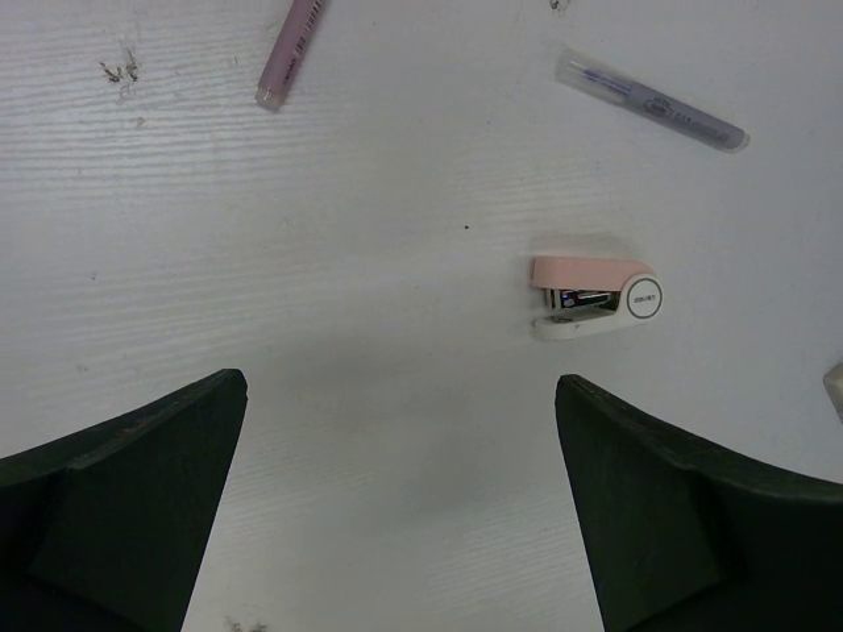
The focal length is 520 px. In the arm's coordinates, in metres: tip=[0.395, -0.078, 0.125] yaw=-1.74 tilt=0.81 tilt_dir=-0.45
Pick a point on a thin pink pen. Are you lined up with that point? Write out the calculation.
Thin pink pen: pixel (291, 45)
Where the gripper would land, going straight down: (344, 333)
Error right in the picture ≈ -0.024 m
Error up in the picture ≈ 0.127 m
Picture right, in the arm's axes = (cos(yaw), sin(yaw)) = (cos(-1.74), sin(-1.74)) = (-0.168, -0.986)
Picture up, in the arm's axes = (-sin(yaw), cos(yaw)) = (0.986, -0.168)
Move = error right × picture right + error up × picture up = -0.024 × (-0.168, -0.986) + 0.127 × (0.986, -0.168) = (0.129, 0.002) m
Target = tip + move = (0.395, -0.078) + (0.129, 0.002) = (0.524, -0.076) m
Distance to move = √(0.129² + 0.002²) = 0.129 m
Lined up (within 0.02 m)? 0.129 ≥ 0.02, so no
